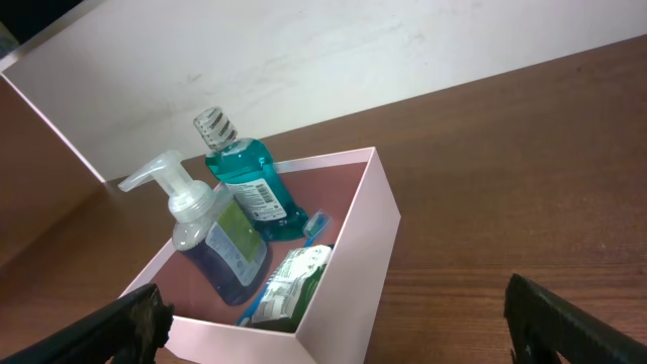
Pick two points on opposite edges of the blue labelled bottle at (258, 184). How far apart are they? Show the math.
Real size ≈ 17.7 cm
Edge pixels: (202, 112), (299, 238)
Size in pixels = √((299 − 202)² + (238 − 112)²) = 159 px
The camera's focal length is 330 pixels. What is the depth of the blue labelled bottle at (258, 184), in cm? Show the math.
Distance = focal length × real size ÷ size in pixels = 330 × 17.7 ÷ 159 = 36.7 cm
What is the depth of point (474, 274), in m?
0.269
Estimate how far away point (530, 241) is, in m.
0.273
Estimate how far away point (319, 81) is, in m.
0.629
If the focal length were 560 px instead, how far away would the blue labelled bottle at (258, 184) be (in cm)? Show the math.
Distance = focal length × real size ÷ size in pixels = 560 × 17.7 ÷ 159 = 62.3 cm
